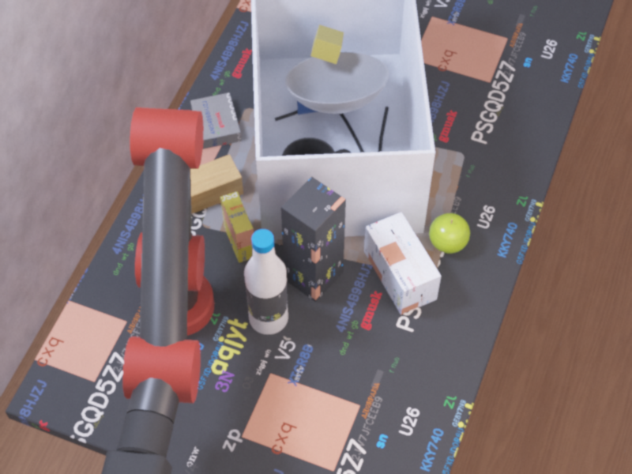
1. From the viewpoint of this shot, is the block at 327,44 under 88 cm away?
Nope.
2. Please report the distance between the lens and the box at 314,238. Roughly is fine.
Approximately 166 cm.
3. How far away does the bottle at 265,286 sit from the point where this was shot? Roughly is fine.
Approximately 167 cm.
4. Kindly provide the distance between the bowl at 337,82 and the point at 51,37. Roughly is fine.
Approximately 56 cm.
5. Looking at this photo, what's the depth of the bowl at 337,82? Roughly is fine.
Approximately 194 cm.
